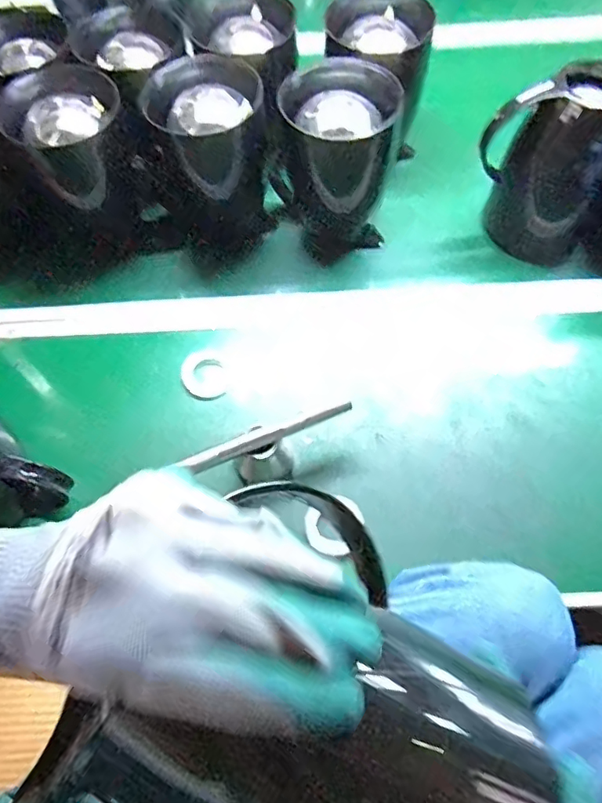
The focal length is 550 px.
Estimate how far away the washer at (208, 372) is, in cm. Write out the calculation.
Opposite edges: (204, 349), (205, 401)
True span ≈ 6.0 cm
Span in the image = √((205 − 204)² + (401 − 349)²) = 52 px
Distance = focal length × true span / span in the image = 550 × 6.0 / 52 = 63.5 cm
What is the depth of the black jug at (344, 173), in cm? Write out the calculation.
Opposite edges: (344, 57), (324, 265)
True span ≈ 25.3 cm
Span in the image = √((344 − 324)² + (265 − 57)²) = 209 px
Distance = focal length × true span / span in the image = 550 × 25.3 / 209 = 66.6 cm
